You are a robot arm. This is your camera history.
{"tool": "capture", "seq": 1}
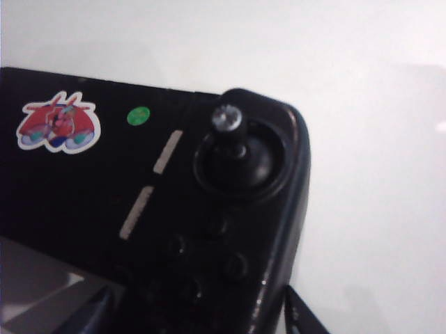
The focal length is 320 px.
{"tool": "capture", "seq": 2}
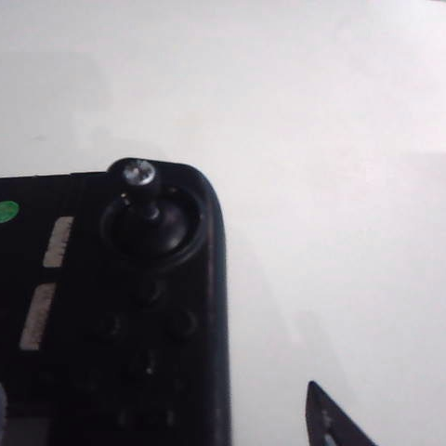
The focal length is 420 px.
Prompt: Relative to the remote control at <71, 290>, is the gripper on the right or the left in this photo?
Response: Right

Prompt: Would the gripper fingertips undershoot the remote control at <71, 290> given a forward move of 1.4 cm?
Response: Yep

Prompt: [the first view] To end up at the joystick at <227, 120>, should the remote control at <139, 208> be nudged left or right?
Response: Right

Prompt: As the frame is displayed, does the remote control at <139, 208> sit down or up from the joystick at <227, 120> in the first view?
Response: Down

